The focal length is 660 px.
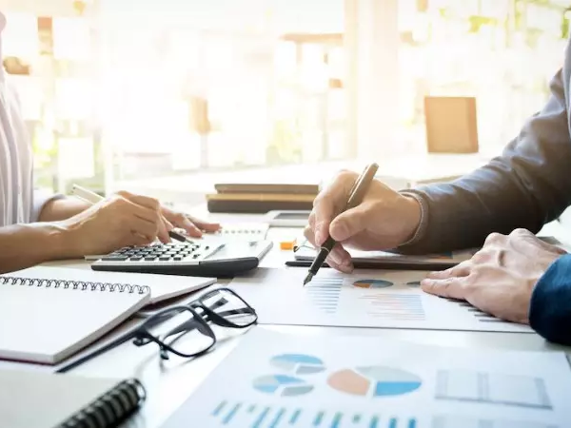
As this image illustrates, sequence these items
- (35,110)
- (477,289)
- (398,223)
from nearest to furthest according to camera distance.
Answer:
(477,289), (398,223), (35,110)

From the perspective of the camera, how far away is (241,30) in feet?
7.03

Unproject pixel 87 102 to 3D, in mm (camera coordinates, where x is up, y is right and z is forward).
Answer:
(353, -627, 2051)

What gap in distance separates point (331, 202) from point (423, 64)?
1383mm

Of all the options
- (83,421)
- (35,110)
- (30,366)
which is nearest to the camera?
(83,421)

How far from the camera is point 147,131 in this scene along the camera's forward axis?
83.9 inches

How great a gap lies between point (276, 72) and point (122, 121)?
527 millimetres

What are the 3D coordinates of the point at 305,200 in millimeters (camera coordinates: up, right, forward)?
(33, 49, 1596)

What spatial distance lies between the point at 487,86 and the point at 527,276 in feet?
5.20

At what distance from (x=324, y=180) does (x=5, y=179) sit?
2.72 feet

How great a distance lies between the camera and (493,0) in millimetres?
2138

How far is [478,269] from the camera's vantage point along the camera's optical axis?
76 centimetres

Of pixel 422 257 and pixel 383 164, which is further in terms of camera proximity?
pixel 383 164

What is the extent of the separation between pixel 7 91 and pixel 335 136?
1146mm

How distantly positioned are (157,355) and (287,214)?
96cm

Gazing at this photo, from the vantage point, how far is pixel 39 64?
200cm

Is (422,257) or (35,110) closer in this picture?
(422,257)

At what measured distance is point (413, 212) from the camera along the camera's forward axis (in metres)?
1.00

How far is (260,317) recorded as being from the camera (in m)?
0.69

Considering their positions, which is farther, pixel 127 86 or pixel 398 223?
pixel 127 86

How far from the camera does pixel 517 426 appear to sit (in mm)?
435

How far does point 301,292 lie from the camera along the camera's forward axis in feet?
2.62

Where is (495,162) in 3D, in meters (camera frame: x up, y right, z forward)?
(0.09, 0.36, 1.14)
